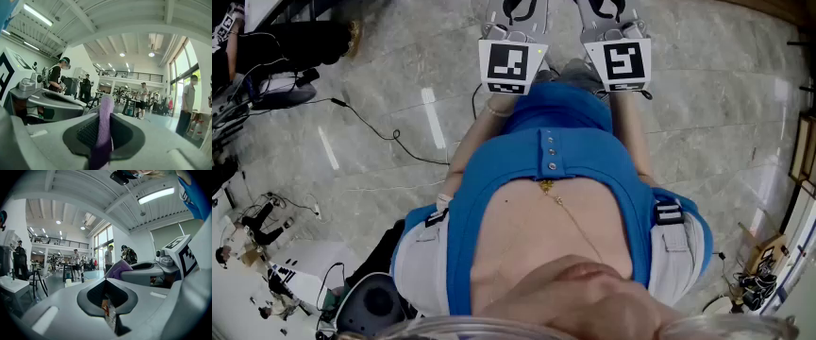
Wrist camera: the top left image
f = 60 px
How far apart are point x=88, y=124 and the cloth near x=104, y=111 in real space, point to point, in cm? About 3.2 centimetres.
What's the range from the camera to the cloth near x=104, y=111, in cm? Approximately 9.6 centimetres.
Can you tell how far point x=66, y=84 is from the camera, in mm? 2342 millimetres from the camera.
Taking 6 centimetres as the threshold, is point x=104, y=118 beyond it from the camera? yes
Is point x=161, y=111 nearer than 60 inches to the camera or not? no
